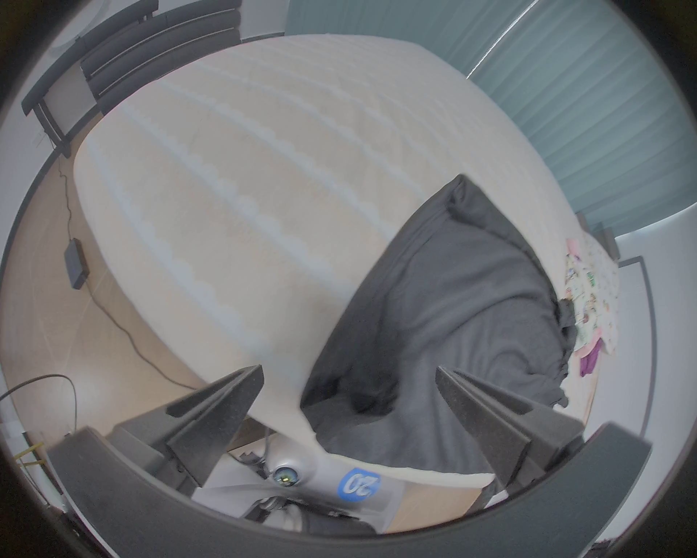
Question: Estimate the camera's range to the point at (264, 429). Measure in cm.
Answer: Maybe 11.9 centimetres.

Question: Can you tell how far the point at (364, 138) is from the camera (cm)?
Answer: 20.3 centimetres, roughly.

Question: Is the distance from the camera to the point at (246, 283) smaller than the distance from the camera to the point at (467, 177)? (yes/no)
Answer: Yes.

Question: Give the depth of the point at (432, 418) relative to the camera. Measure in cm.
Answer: Maybe 15.9 centimetres.

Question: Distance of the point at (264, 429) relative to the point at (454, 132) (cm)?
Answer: Straight line: 52.2 centimetres.

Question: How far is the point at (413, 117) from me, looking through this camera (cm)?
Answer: Estimated at 24.8 centimetres.

